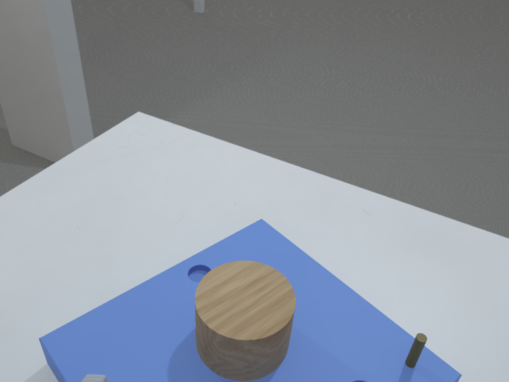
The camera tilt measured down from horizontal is 37 degrees.
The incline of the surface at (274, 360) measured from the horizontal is 90 degrees.
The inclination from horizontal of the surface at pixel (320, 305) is 0 degrees.
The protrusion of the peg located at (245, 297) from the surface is 1 in.
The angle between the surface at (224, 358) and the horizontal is 90 degrees.
